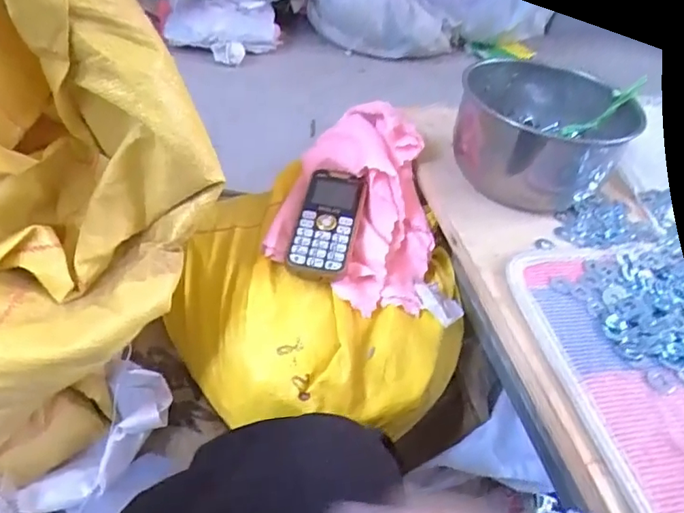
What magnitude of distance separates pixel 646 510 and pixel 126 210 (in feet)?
1.329

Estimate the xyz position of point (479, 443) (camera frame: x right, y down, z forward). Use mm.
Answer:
(137, 186, 537)

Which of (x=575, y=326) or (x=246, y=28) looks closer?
(x=575, y=326)

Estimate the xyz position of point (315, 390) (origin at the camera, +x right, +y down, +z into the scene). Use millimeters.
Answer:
(-23, 113, 453)

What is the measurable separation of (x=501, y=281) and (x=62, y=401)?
40.3 centimetres

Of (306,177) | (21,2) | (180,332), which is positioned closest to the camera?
(21,2)

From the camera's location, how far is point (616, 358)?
15.58 inches

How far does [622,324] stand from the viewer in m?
0.417

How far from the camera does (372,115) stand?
606 mm

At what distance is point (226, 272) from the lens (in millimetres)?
515

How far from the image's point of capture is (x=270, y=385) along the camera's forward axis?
1.494 ft

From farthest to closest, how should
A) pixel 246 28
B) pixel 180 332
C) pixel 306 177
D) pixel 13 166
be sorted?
pixel 246 28
pixel 306 177
pixel 180 332
pixel 13 166

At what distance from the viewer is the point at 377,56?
8.667ft

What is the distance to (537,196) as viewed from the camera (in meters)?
0.531

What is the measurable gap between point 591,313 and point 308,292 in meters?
0.238

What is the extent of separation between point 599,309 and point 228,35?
1973 mm

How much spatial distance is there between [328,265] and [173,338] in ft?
0.537

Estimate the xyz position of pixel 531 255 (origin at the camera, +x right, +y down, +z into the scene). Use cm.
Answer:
(16.7, -0.1, 47.5)

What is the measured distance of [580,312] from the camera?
42.4 centimetres

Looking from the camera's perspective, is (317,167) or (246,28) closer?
(317,167)

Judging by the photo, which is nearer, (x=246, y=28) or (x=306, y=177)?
(x=306, y=177)

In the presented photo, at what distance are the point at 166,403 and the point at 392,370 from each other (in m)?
0.209

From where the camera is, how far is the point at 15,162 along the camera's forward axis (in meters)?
0.405
